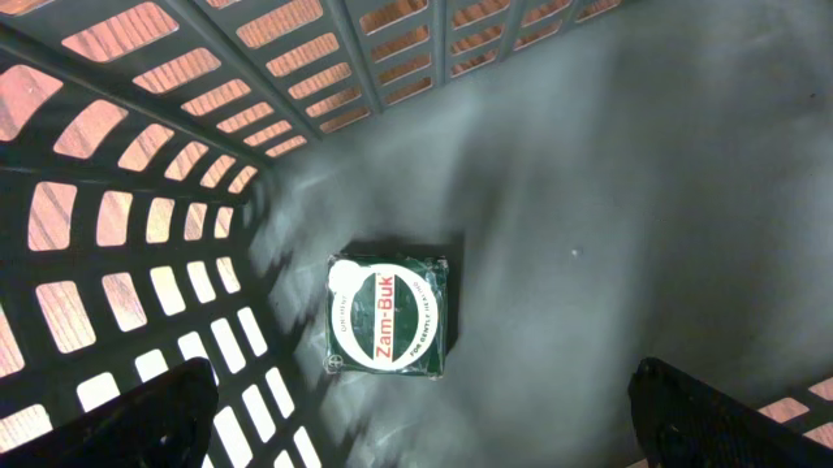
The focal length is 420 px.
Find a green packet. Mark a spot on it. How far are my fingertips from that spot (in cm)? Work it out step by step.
Where the fingertips would meet: pixel (415, 383), depth ~ 9.5 cm
Green packet: pixel (385, 290), depth ~ 22.1 cm
Forward = object depth - fingertip depth = 22.1 - 9.5 = 12.6 cm
Right of the fingertips ~ -1.7 cm
Down from the fingertips ~ -0.4 cm
Straight-line distance = sqrt(forward**2 + right**2 + down**2) = sqrt(12.6**2 + (-1.7)**2 + (-0.4)**2) = 12.7 cm
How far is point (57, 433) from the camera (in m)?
0.061
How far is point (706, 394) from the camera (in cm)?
7.3
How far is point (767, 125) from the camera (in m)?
0.240
